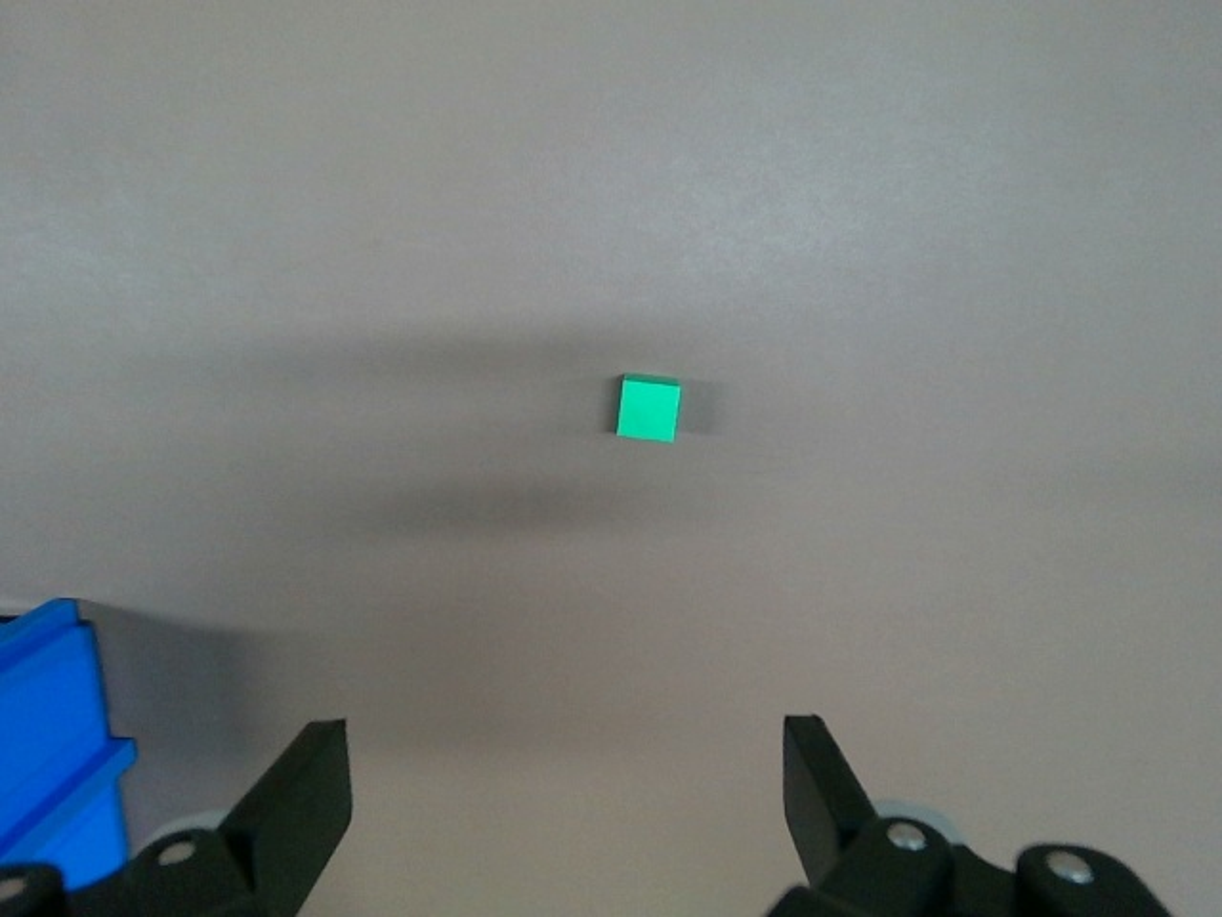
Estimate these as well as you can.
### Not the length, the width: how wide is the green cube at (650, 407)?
0.038 m

